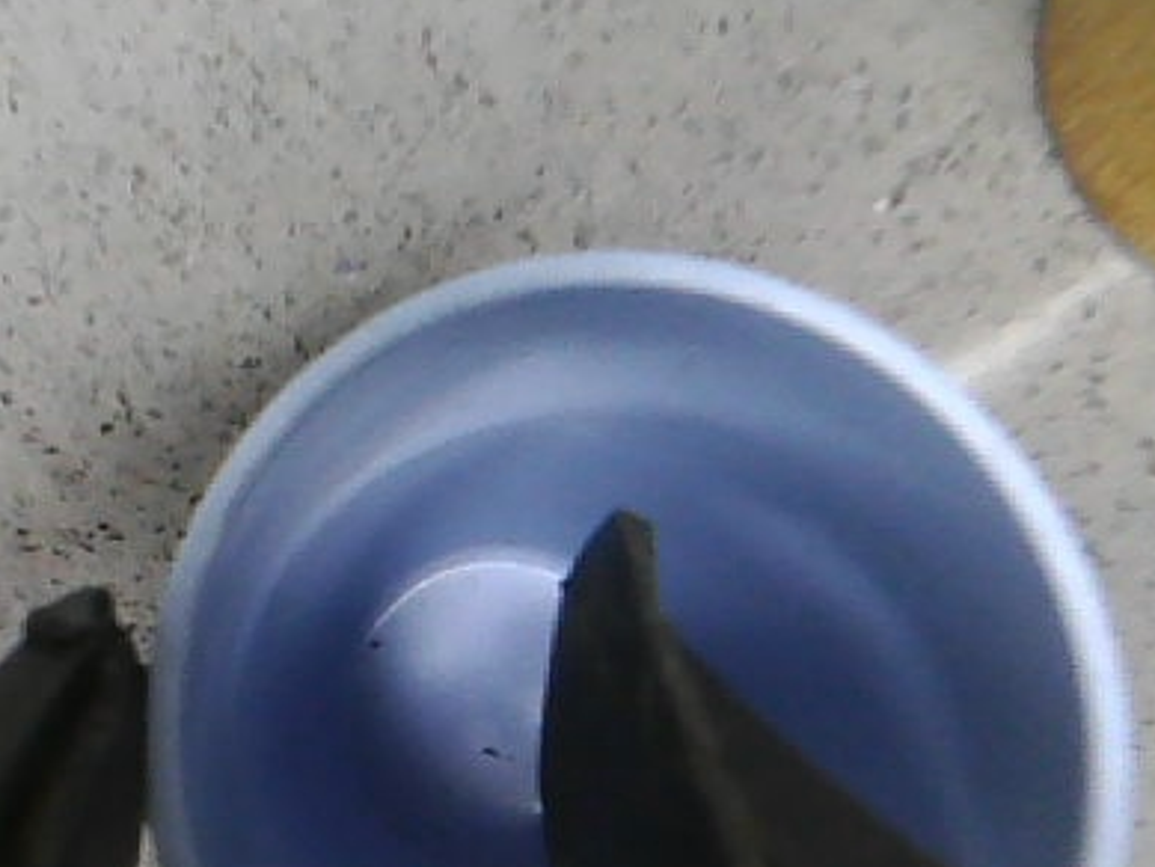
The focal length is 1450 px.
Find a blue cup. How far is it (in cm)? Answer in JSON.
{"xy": [871, 562], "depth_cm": 13.9}
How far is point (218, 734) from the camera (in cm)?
13.0
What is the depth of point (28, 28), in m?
0.243
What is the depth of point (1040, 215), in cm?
23.5
